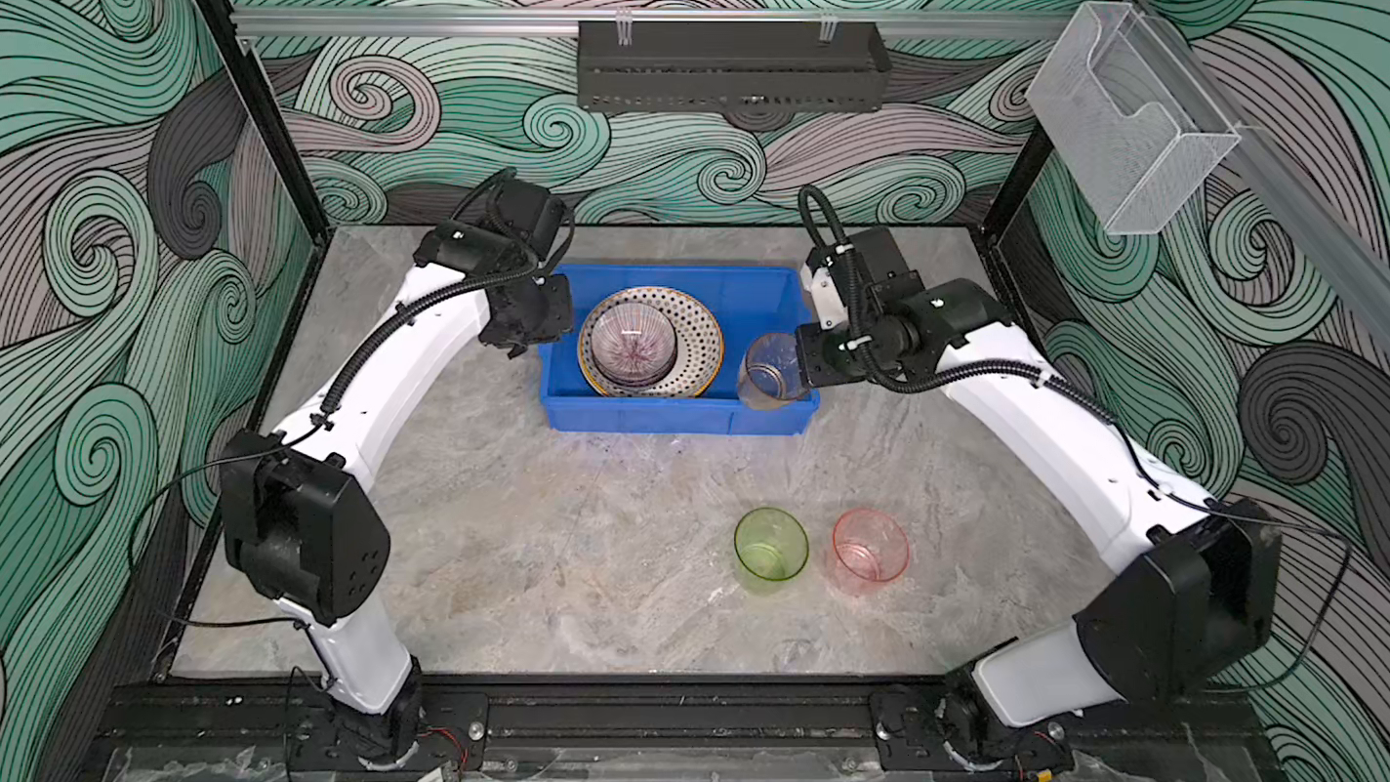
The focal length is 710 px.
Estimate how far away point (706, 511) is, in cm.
91.1
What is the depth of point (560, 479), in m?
0.942
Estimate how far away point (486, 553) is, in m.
0.878
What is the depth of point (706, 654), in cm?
80.2
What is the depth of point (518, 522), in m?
0.907
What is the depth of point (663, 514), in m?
0.906
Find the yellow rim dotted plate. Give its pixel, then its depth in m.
(699, 333), 1.037 m
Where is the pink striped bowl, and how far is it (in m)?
(633, 342), 0.988 m
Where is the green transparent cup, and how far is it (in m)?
(772, 544), 0.869 m
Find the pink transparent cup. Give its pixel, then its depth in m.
(870, 552), 0.865 m
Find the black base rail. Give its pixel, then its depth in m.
(1210, 721), 0.756 m
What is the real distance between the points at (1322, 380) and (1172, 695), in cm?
46.7
